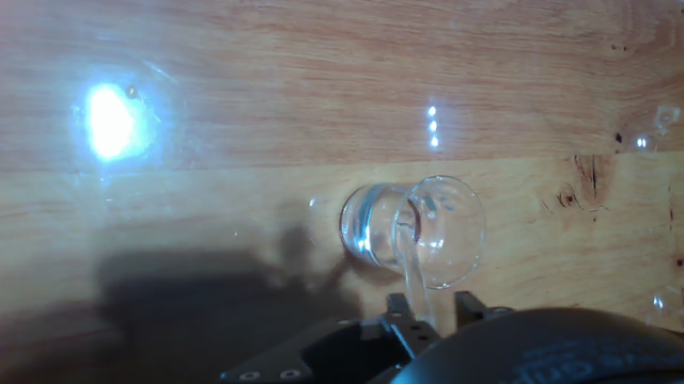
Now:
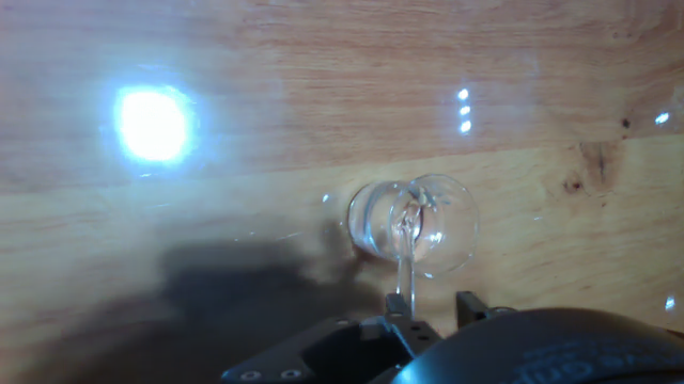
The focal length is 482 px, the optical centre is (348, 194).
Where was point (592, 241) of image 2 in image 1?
[583, 255]
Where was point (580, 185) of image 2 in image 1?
[574, 198]
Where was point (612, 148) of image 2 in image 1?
[605, 162]
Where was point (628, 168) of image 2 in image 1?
[620, 182]
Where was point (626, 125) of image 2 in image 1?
[619, 139]
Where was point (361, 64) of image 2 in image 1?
[362, 57]
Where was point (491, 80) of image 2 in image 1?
[492, 84]
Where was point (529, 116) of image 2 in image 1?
[528, 124]
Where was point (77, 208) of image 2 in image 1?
[40, 197]
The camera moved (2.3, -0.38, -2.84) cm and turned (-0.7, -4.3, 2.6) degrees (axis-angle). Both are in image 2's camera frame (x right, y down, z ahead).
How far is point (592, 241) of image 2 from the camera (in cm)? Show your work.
In image 1: (583, 255)
Lens distortion: small
Corrected for the turn = (583, 255) rotated by (0.7, 4.3, -2.6) degrees = (632, 239)
Shift in x = 632 - 592 = 40 px
Pixels from centre = 632 - 348 = 284 px
Depth = (focal length * move right - pixels from centre * move ahead) / shift = (482 * 2.3 - 284 * (-2.84)) / 40 = (1108.6 - (-806.56)) / 40 = 1915.16 / 40 = 47.9 cm
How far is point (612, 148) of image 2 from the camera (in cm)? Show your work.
In image 1: (605, 162)
Lens distortion: small
Corrected for the turn = (605, 162) rotated by (0.7, 4.3, -2.6) degrees = (652, 142)
Shift in x = 652 - 612 = 40 px
Pixels from centre = 652 - 348 = 304 px
Depth = (focal length * move right - pixels from centre * move ahead) / shift = (482 * 2.3 - 304 * (-2.84)) / 40 = (1108.6 - (-863.36)) / 40 = 1971.96 / 40 = 49.3 cm
